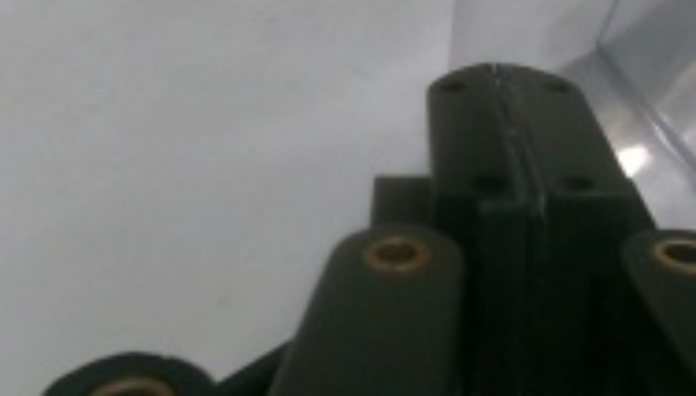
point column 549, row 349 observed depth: 9 centimetres
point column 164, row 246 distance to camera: 15 centimetres
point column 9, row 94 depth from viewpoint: 17 centimetres
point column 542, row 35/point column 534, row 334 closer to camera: point column 534, row 334
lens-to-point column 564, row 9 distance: 17 centimetres
